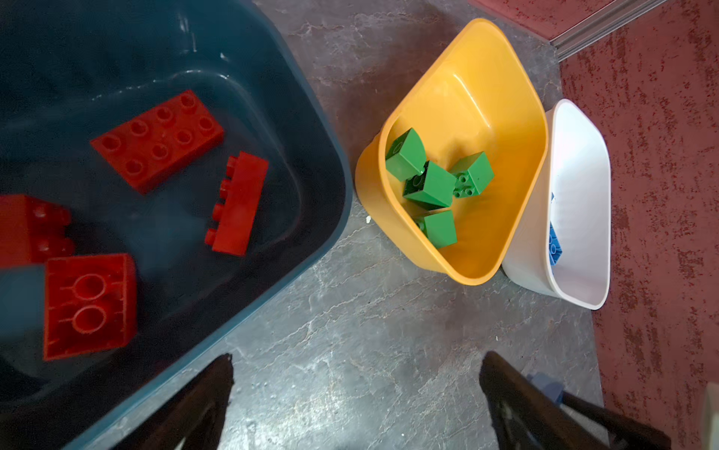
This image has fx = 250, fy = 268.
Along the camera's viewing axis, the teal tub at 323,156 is 179 millimeters out.
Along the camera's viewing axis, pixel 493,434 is 307 millimeters out.
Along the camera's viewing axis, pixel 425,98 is 295 millimeters out.
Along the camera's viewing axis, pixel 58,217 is 138 millimeters out.
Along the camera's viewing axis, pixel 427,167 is 247 millimeters out.
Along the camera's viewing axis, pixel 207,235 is 159 millimeters out.
